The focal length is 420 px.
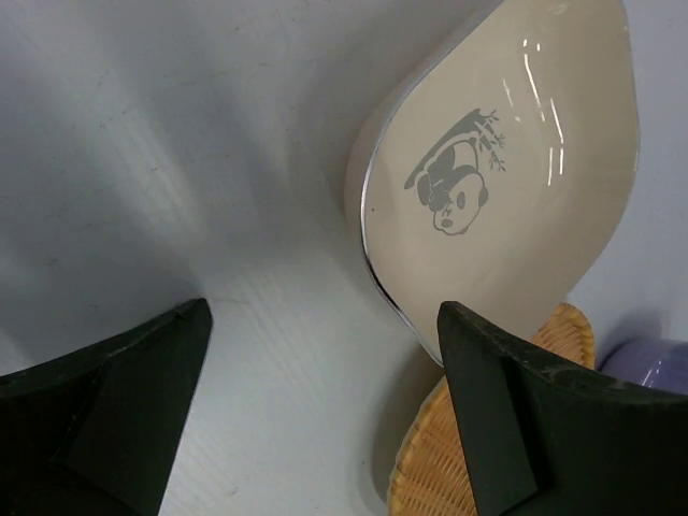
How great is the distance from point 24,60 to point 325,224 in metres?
0.104

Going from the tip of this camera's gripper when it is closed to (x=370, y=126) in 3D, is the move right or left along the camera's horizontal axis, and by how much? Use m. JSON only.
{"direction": "right", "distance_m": 0.019}

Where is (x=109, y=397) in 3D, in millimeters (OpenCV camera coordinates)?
(-47, 28, 87)

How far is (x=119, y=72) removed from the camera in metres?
0.117

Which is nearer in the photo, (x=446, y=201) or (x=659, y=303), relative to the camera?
(x=446, y=201)

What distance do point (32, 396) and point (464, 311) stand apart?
0.107 m

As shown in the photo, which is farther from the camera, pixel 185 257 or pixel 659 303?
pixel 659 303

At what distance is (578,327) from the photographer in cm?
26.9

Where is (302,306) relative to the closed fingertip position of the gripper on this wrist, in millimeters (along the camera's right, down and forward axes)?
(-8, 2, 27)

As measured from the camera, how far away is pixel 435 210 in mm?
198

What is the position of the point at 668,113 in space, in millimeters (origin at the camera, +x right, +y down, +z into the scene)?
(225, -101, 283)

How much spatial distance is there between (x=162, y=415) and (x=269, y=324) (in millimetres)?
63

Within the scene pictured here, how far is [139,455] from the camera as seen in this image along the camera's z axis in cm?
10.0

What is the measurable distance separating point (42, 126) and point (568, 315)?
10.69 inches

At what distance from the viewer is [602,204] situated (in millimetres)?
222

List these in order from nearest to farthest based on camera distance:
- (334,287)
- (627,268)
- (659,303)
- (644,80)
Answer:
(334,287) → (644,80) → (627,268) → (659,303)

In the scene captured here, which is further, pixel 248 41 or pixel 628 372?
pixel 628 372

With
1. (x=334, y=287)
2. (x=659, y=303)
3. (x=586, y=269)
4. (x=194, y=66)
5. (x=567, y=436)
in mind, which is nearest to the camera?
(x=567, y=436)

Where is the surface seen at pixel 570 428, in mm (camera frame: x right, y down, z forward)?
(36, 26, 64)

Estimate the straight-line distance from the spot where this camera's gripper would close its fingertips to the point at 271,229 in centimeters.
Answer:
3.5

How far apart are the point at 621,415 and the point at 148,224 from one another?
130 millimetres

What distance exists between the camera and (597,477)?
0.200 ft

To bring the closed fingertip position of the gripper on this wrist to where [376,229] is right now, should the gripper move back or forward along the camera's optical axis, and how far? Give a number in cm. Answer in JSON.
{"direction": "forward", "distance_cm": 3.4}

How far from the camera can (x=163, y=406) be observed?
4.47 inches

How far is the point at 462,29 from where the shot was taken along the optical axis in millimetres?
168

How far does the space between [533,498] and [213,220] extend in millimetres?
119

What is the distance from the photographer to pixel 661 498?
0.168 feet
